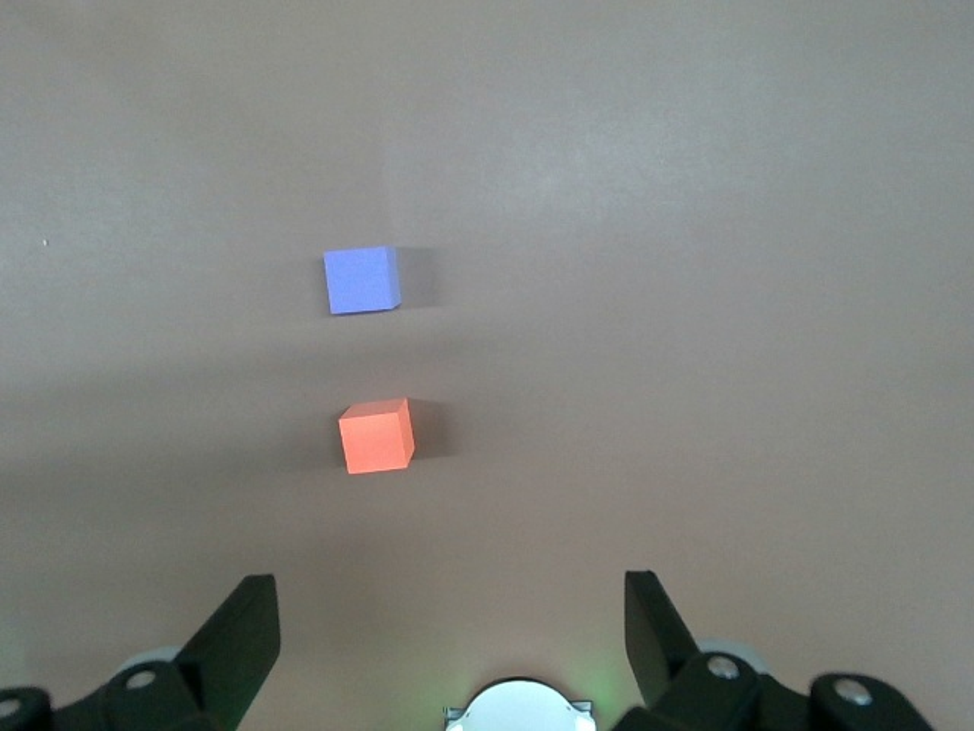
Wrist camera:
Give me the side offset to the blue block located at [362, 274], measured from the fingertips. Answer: 10.8cm to the left, approximately.
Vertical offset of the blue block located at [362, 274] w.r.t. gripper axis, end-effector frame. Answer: You need 10.2cm up.
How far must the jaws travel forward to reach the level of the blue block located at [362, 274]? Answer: Around 41.9cm to go.
